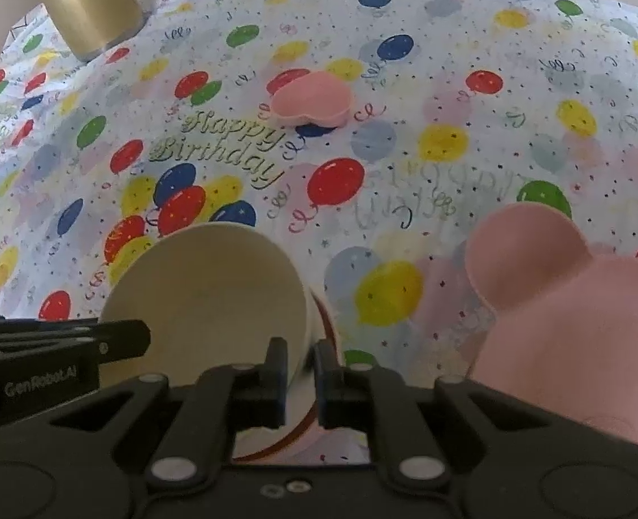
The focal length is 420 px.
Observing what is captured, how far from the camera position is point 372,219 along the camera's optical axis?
31.3 centimetres

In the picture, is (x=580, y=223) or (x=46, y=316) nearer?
(x=580, y=223)

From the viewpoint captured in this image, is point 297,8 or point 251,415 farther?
point 297,8

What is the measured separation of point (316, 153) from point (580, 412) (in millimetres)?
285

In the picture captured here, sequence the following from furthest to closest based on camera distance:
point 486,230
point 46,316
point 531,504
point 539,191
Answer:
point 46,316, point 539,191, point 486,230, point 531,504

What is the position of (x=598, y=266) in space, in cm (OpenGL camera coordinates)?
(15.8, -0.5, -20.0)

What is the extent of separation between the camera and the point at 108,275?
33.9cm

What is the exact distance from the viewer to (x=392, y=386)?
0.295 feet

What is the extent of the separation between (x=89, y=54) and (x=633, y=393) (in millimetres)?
787

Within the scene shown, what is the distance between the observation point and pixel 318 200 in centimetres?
33.2

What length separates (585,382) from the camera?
0.20 metres

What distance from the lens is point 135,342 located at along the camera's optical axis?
179mm

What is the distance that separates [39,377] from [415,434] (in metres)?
0.11

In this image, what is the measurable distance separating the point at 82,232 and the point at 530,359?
1.303 ft

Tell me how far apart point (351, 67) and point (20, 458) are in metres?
0.44

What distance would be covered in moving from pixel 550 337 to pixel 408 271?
10.9 centimetres

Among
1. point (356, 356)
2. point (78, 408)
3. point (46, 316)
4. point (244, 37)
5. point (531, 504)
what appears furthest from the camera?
point (244, 37)

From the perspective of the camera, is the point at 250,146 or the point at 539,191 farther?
the point at 250,146

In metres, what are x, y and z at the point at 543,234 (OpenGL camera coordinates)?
(0.128, 0.014, -0.215)

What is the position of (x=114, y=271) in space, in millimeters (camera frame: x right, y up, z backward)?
(-179, -11, -340)

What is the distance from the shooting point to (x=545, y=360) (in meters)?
0.21

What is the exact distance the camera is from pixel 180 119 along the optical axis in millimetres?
424

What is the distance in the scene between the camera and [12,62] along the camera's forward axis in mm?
584
